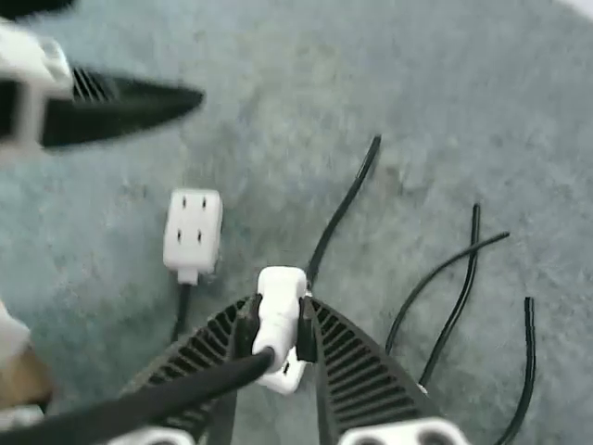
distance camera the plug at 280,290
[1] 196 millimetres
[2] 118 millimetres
2

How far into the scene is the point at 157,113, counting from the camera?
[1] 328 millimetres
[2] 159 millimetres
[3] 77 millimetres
2

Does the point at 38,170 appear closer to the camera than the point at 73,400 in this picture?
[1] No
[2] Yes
1

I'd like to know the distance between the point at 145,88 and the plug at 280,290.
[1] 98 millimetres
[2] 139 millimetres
1

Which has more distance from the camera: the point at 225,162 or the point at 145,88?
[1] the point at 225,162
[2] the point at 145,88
1

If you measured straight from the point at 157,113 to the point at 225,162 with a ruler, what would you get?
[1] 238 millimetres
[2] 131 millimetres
2

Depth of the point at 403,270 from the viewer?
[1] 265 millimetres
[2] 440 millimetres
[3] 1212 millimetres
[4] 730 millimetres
1

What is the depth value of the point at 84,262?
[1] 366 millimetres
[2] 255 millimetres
2

